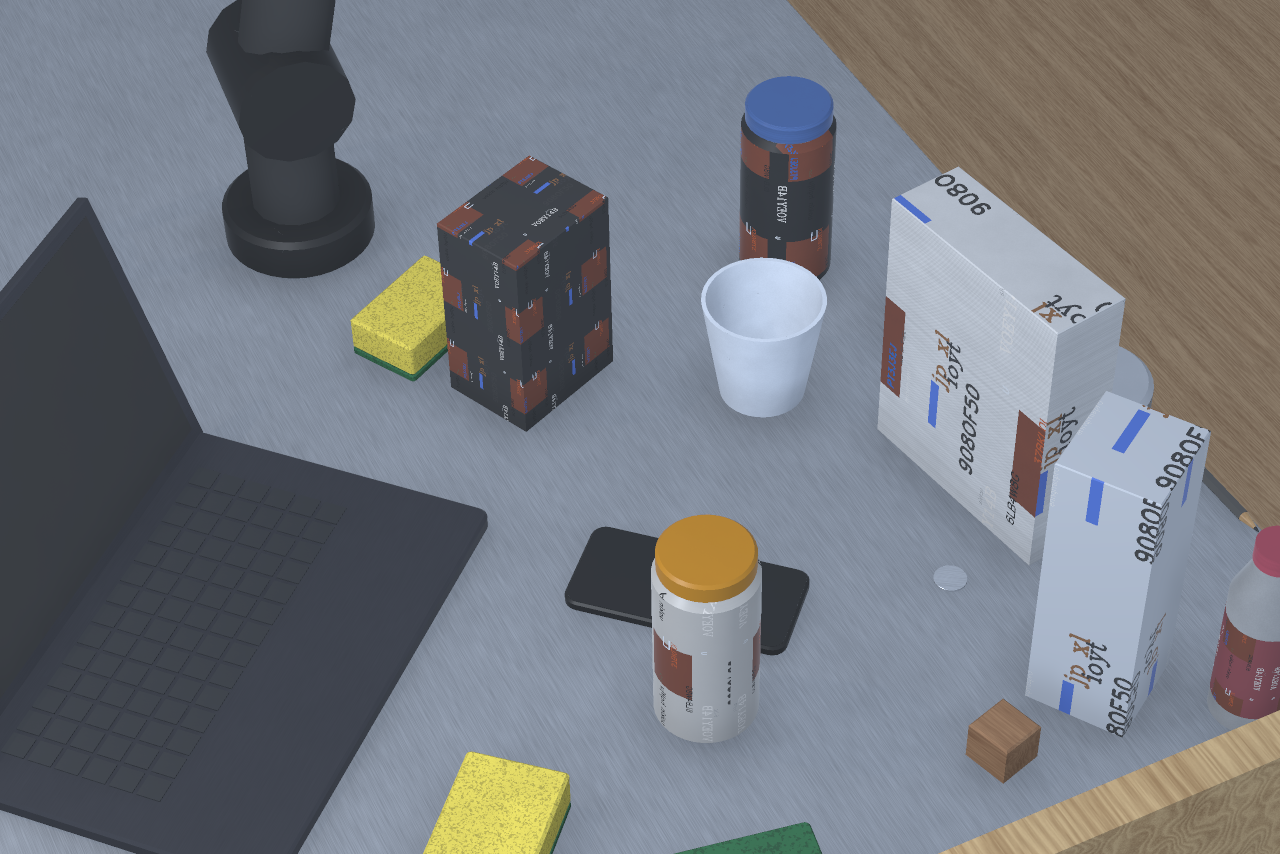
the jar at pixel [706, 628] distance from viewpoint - 163 cm
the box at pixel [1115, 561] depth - 162 cm
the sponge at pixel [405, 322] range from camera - 195 cm
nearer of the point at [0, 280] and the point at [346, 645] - the point at [346, 645]
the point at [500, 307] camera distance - 185 cm
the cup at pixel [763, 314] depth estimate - 194 cm
